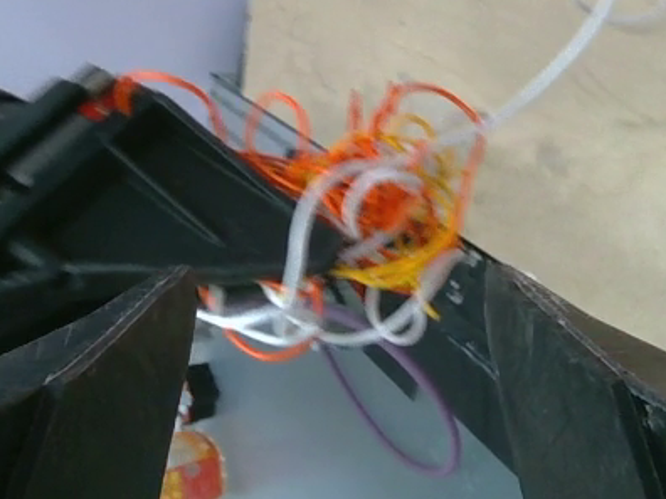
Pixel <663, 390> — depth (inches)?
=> About 3.0 in
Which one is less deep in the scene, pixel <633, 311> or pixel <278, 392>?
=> Pixel <633, 311>
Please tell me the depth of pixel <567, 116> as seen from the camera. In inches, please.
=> About 13.1 in
